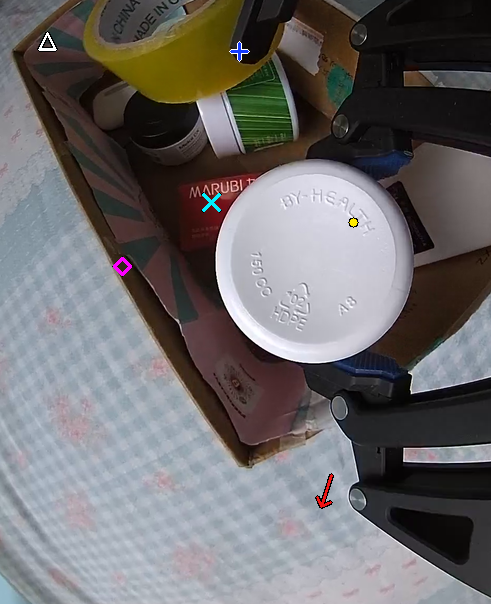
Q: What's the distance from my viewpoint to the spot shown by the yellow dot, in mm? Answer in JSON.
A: {"result_mm": 81}
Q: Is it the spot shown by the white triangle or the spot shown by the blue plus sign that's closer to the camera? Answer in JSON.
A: {"result": "spot shown by the blue plus sign"}
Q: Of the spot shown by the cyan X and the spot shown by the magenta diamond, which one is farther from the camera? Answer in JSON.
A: {"result": "spot shown by the cyan X"}
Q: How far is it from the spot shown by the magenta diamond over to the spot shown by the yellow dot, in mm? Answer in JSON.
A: {"result_mm": 97}
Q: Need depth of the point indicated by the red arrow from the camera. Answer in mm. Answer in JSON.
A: {"result_mm": 215}
